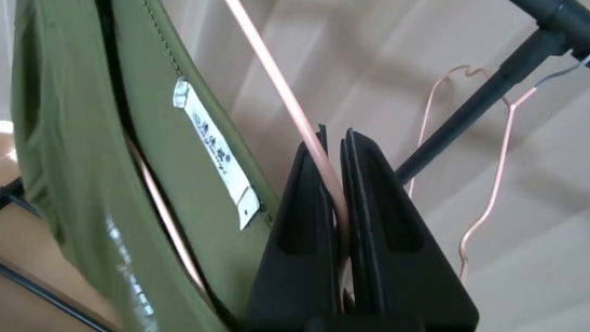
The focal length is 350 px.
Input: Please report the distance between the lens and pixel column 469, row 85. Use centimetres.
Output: 57.1 cm
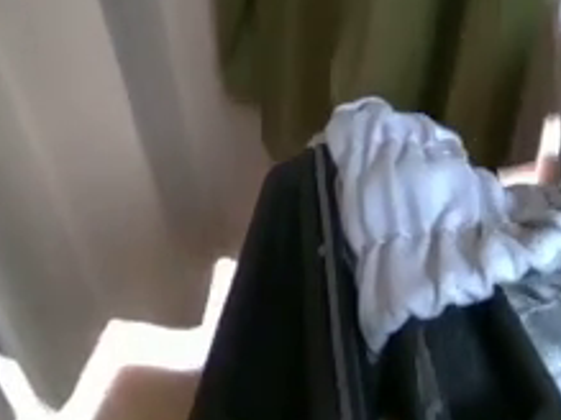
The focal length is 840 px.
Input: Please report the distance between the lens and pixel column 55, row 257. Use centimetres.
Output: 89.9 cm
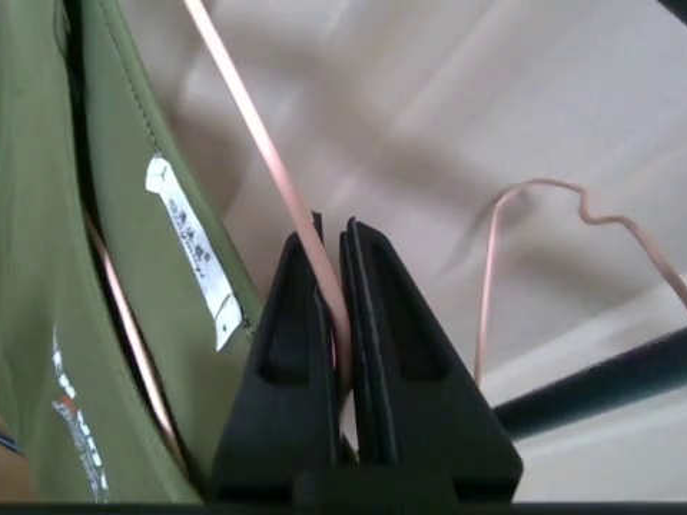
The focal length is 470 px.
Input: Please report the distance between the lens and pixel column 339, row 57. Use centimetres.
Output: 39.9 cm
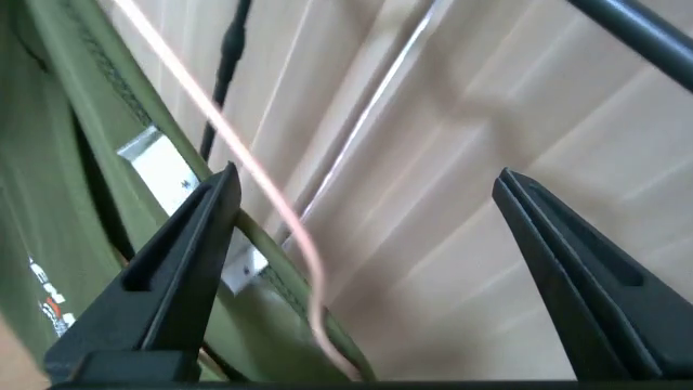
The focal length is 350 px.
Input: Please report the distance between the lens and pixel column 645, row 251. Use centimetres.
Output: 49.0 cm
